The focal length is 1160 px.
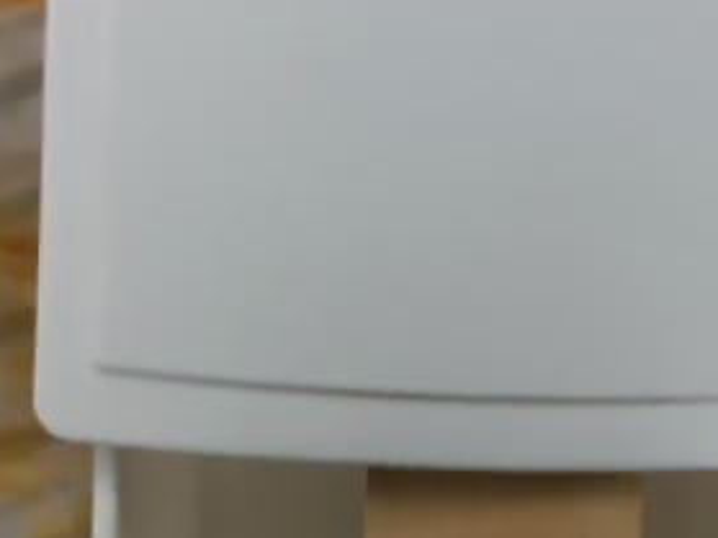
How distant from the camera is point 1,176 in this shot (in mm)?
437

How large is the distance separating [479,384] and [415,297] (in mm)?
22

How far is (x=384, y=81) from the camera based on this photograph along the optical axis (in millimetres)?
234

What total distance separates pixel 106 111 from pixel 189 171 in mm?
19

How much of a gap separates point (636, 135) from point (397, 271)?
2.20 inches

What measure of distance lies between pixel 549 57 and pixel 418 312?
0.189 feet

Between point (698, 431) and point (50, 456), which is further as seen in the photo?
point (50, 456)

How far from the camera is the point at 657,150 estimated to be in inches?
9.15

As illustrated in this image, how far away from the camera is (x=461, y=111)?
0.233 m

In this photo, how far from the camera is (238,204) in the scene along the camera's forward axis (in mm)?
233

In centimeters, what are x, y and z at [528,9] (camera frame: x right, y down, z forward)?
(3.4, -5.2, 23.4)

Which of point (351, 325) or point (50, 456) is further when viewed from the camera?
point (50, 456)

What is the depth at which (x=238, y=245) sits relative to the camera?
0.233 metres

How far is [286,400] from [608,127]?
0.278ft

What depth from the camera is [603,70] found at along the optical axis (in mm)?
233

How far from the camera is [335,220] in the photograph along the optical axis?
23.3 cm

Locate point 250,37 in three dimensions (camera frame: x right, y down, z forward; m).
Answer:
(-0.021, -0.045, 0.234)

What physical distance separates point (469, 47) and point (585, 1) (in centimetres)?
2.5

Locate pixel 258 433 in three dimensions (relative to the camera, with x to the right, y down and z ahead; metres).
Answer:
(-0.020, 0.033, 0.233)

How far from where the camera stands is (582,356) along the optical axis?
231 mm

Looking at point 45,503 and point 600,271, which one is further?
point 45,503
